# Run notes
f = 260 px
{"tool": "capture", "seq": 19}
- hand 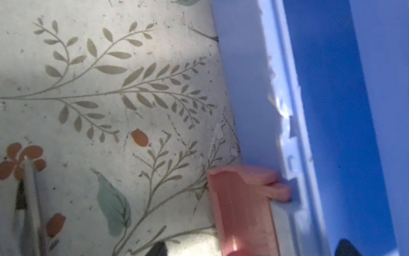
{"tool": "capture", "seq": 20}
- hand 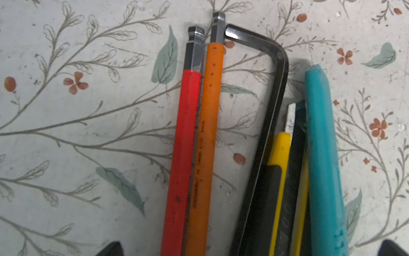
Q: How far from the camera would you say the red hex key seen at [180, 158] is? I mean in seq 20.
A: 145mm
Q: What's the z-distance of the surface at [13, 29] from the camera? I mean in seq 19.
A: 130mm
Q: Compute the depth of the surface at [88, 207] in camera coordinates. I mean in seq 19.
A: 135mm
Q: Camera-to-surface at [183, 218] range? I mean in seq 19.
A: 145mm
